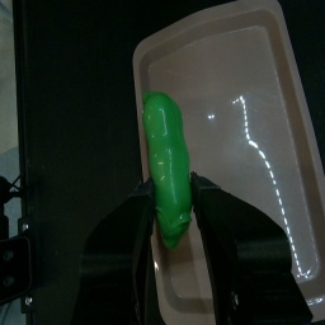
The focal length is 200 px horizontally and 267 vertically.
[request] Estimate the distance between the camera and the plate at pixel <248, 115>. Give it in cm.
[reply] 17.0 cm
[request] If you measured straight from the spot at pixel <98, 27> to the plate at pixel <248, 115> with a ruler, what would you get in cm?
[reply] 17.9 cm
[request] Tell me if the spot at pixel <151, 59> is beyond 30 cm from the camera. Reply YES or NO.
[reply] NO
[request] In terms of depth, which comes first from the camera: the spot at pixel <23, 101> or the spot at pixel <217, 131>?
[reply] the spot at pixel <217, 131>
[request] Need the farther of the spot at pixel <238, 104> and the spot at pixel <53, 155> from the camera.
[reply] the spot at pixel <53, 155>
[request] Let me know the depth of the spot at pixel <98, 27>. Give it in cm.
[reply] 22.6 cm
[request] Depth of the spot at pixel <167, 89> from the viewer in cm?
[reply] 18.9 cm
